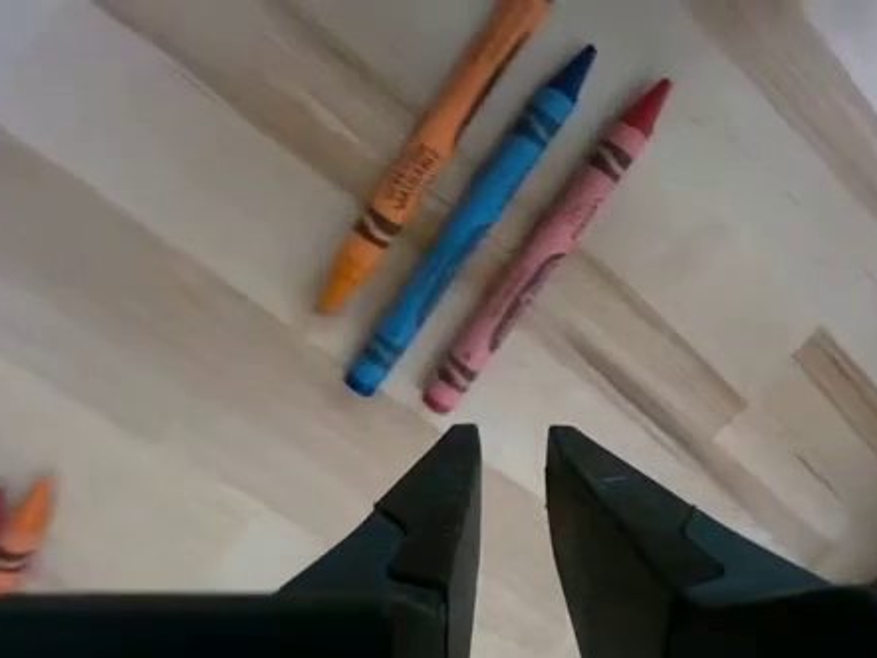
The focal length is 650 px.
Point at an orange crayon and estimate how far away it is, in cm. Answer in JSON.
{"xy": [477, 86], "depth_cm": 13.5}
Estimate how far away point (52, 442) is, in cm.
15.2
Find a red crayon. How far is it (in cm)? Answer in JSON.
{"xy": [552, 244], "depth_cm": 15.1}
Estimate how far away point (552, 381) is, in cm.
16.9
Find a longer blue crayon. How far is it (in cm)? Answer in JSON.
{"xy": [495, 187], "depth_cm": 14.4}
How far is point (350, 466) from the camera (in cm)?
16.8
